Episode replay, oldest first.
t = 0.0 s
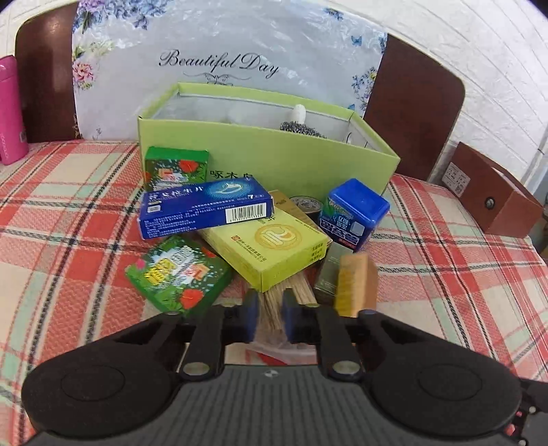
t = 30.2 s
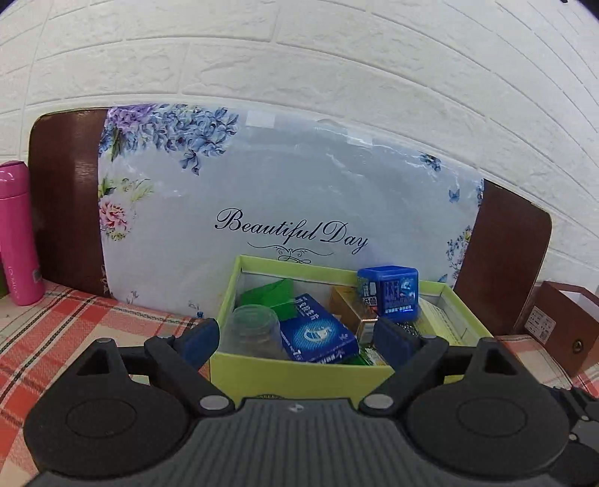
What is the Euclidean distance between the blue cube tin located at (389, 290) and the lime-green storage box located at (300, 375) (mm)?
139 millimeters.
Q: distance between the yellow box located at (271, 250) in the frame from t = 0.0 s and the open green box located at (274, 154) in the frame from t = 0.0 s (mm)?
108 millimeters.
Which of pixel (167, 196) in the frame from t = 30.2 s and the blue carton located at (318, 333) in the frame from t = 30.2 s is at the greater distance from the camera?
Pixel (167, 196) in the frame from t = 30.2 s.
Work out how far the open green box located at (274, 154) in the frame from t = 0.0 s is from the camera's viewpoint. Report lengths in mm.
240 millimeters.
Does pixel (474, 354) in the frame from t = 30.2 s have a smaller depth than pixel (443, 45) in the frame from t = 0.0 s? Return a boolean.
True
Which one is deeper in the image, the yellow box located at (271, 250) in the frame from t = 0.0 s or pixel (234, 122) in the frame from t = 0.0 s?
Pixel (234, 122) in the frame from t = 0.0 s.
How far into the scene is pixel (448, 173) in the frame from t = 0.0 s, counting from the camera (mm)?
458 millimeters.
